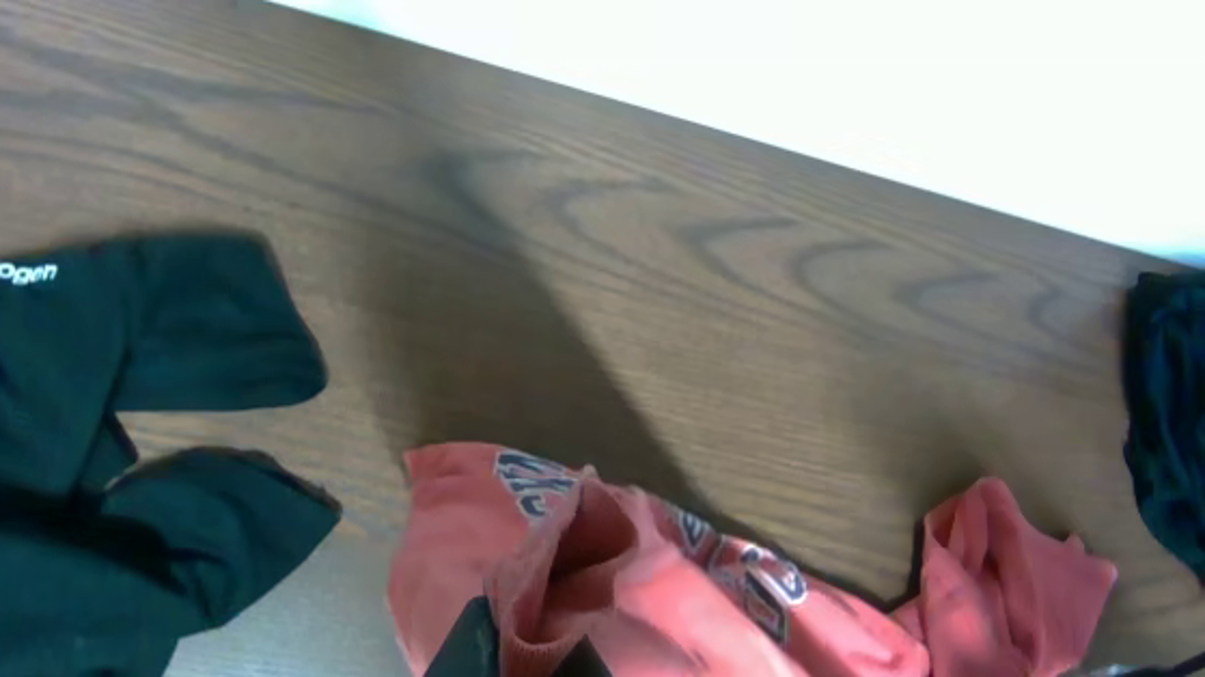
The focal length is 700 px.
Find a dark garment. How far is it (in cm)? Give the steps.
Pixel: (1165, 315)
Edges: (1164, 277), (1164, 544)
Size in the image = 544 − 277 = 267 px
Real size ≈ 23.7 cm
Distance from the camera = focal length × real size ÷ size in the image = 700 × 23.7 ÷ 267 = 62.1 cm
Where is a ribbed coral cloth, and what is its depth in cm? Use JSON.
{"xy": [589, 555], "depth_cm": 10.3}
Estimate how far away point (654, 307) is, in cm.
51.5
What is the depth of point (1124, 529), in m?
0.58
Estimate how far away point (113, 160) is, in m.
0.44
